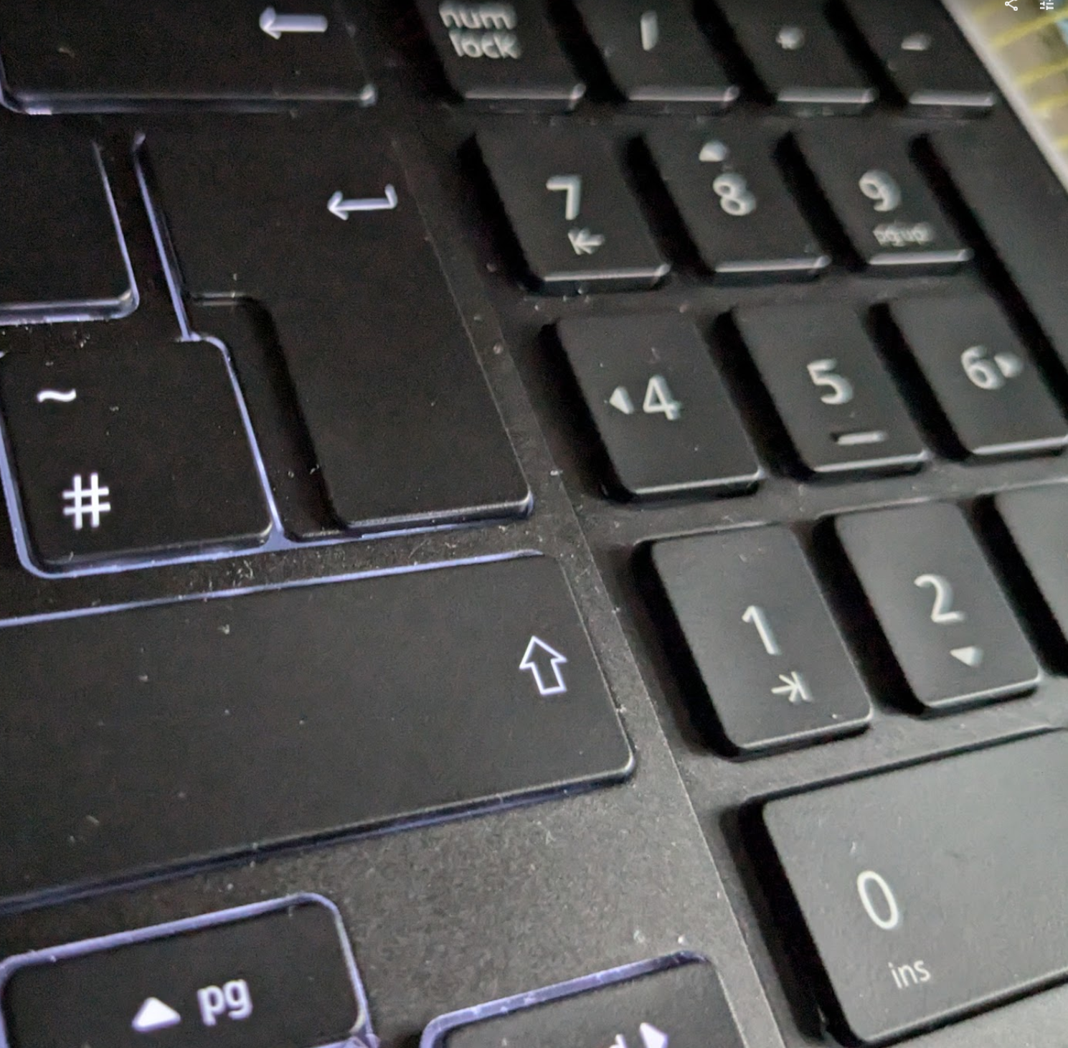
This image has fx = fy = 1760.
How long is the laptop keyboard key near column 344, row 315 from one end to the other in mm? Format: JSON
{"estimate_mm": 33}
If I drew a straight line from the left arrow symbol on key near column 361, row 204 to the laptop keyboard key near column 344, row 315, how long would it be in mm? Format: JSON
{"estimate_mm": 10}
